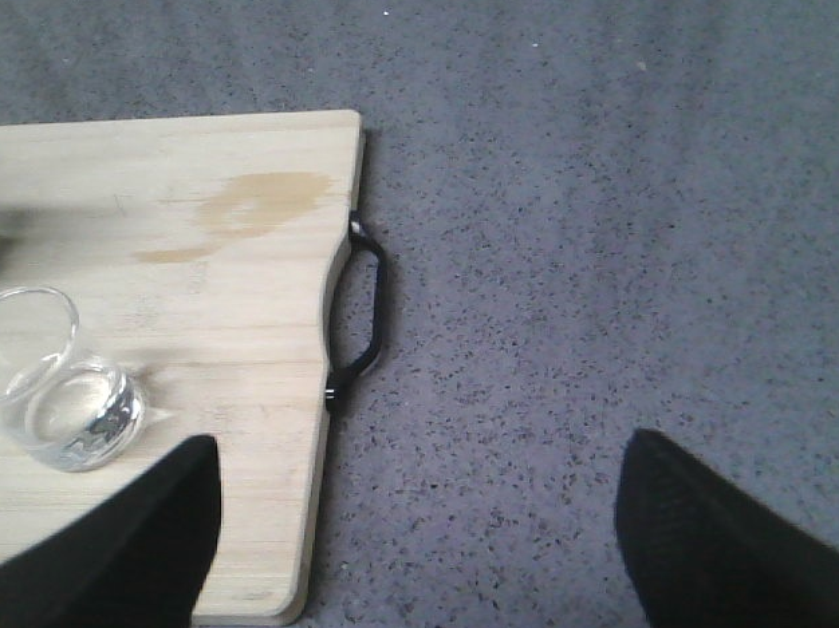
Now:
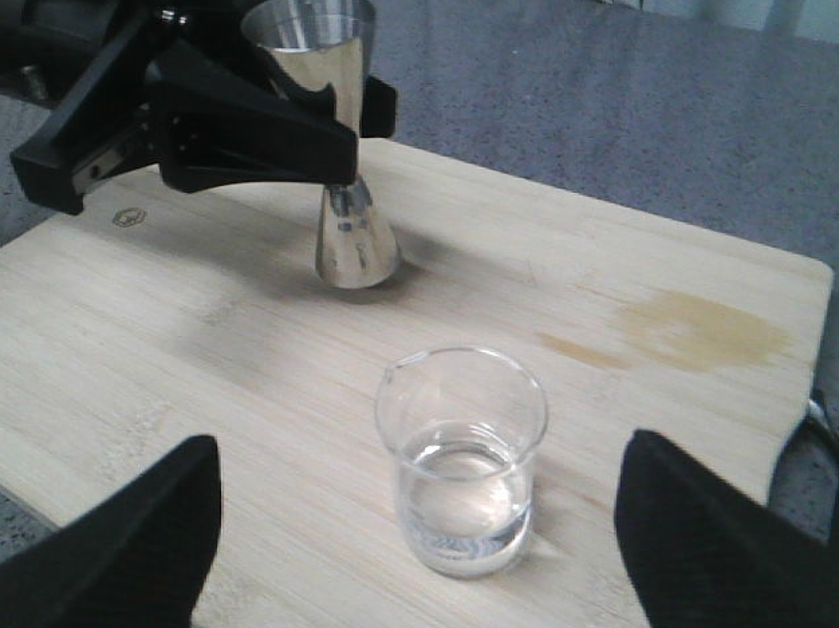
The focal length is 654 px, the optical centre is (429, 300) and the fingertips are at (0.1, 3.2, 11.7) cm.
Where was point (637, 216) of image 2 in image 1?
[205, 121]
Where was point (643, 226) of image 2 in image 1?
[212, 129]
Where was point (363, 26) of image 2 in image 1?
out of view
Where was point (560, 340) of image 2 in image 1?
[153, 252]
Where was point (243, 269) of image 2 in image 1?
out of view
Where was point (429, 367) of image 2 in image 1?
out of view
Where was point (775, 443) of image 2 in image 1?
[325, 263]
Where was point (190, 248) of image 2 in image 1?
out of view
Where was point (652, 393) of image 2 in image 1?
[232, 264]
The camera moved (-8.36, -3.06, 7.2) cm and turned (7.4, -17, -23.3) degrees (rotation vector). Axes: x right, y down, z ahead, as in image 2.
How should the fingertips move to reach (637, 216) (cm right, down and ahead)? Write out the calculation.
In image 1: (205, 121)
Lens distortion: small
With the camera's turn undone = (205, 121) rotated by (-7.4, 17, 23.3) degrees = (471, 182)
Shift in x = 471 - 637 = -166 px
Pixels from centre = 471 - 429 = 42 px
Depth = (focal length · move right - pixels from centre · move ahead) / shift = (654 · (-8.36) - 42 · 7.2) / (-166) = (-5467.44 - 302.4) / (-166) = -5769.84 / (-166) = 34.8 cm
Right of the camera = (x - centre x) · depth / focal length = (637 - 429) · 34.8 / 654 = 11.1 cm
Down from the camera = (y - centre y) · depth / focal length = (216 - 300) · 34.8 / 654 = -4.5 cm
Offset = (right, down, depth) - fingertips = (11.1, -4.5, 34.8) - (0.1, 3.2, 11.7) = (11.0, -7.7, 23.1) cm
Would the fingertips close on that exact spot? no
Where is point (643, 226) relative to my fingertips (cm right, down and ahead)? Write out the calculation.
In image 1: (212, 129)
Lens distortion: small
With the camera's turn undone = (212, 129) rotated by (-7.4, 17, 23.3) degrees = (474, 191)
Shift in x = 474 - 643 = -169 px
Pixels from centre = 474 - 429 = 45 px
Depth = (focal length · move right - pixels from centre · move ahead) / shift = (654 · (-8.36) - 45 · 7.2) / (-169) = (-5467.44 - 324) / (-169) = -5791.44 / (-169) = 34.3 cm
Right of the camera = (x - centre x) · depth / focal length = (643 - 429) · 34.3 / 654 = 11.2 cm
Down from the camera = (y - centre y) · depth / focal length = (226 - 300) · 34.3 / 654 = -3.9 cm
Offset = (right, down, depth) - fingertips = (11.2, -3.9, 34.3) - (0.1, 3.2, 11.7) = (11.1, -7.1, 22.6) cm
Would the fingertips close on that exact spot? no
